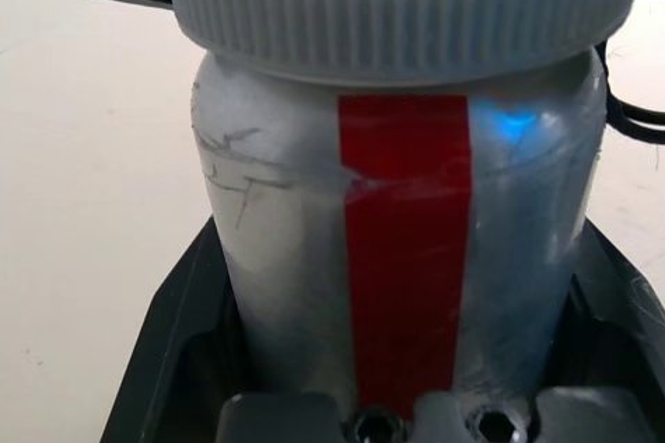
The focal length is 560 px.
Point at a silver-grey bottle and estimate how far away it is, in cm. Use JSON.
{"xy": [403, 230], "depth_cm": 6.6}
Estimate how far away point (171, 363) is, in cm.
7.5
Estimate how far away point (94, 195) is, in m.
0.275
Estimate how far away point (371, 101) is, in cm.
6.2
